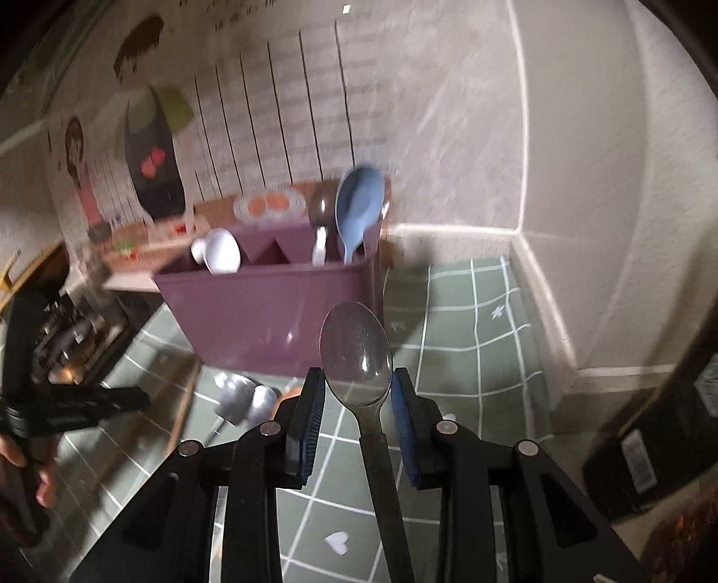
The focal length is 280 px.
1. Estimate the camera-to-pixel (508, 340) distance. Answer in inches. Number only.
7.7
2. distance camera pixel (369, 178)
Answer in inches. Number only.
7.1
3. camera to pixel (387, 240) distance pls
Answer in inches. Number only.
12.2
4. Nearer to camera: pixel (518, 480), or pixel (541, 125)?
pixel (518, 480)
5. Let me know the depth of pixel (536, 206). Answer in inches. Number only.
8.3
